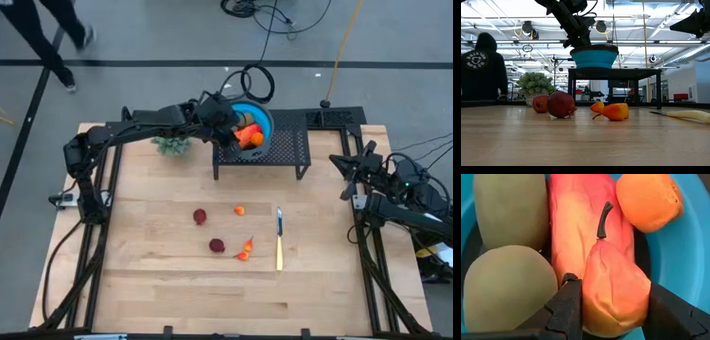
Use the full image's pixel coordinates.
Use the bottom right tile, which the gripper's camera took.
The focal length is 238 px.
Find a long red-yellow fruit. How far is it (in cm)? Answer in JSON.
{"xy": [577, 213], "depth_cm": 13.7}
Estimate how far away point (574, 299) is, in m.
0.081
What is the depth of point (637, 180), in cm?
13.3
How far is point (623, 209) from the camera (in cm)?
13.7
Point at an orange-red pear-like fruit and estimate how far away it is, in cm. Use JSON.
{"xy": [613, 285], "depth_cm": 8.6}
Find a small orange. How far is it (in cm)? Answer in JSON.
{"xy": [648, 194], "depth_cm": 13.1}
